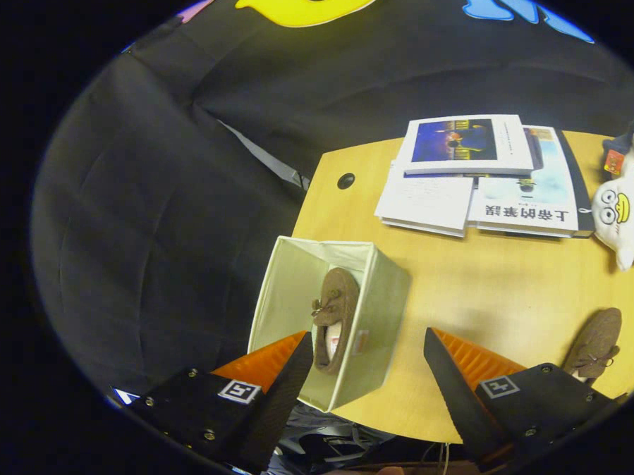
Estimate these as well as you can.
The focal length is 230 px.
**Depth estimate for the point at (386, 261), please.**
29.5 cm.

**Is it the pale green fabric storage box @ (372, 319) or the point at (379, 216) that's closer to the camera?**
The pale green fabric storage box @ (372, 319).

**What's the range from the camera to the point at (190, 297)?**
76.3 cm.

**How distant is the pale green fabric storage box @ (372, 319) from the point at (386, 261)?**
9.1 cm.

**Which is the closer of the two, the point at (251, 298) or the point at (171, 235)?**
The point at (171, 235).

